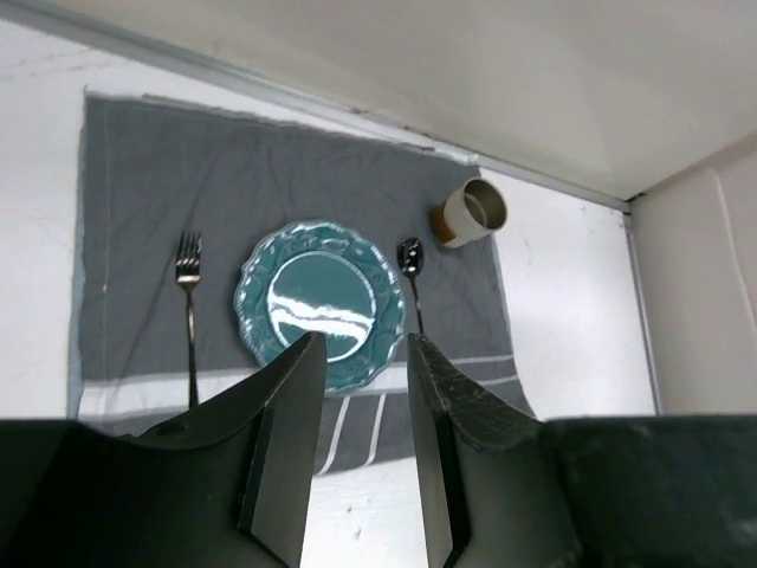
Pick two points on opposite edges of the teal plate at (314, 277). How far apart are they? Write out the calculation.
Actual size ≈ 20.2 cm
Edges: (241, 269), (400, 338)
Size in the image = √((400 - 241)² + (338 - 269)²) = 173 px
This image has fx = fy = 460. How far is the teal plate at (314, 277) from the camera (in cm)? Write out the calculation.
Distance from the camera = focal length × actual size / size in the image = 460 × 20.2 / 173 = 53.7 cm
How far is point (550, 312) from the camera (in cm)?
72.9
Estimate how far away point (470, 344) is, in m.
0.626
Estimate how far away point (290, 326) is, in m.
0.520
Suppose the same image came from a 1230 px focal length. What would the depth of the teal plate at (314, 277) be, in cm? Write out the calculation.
Distance from the camera = focal length × actual size / size in the image = 1230 × 20.2 / 173 = 143.6 cm
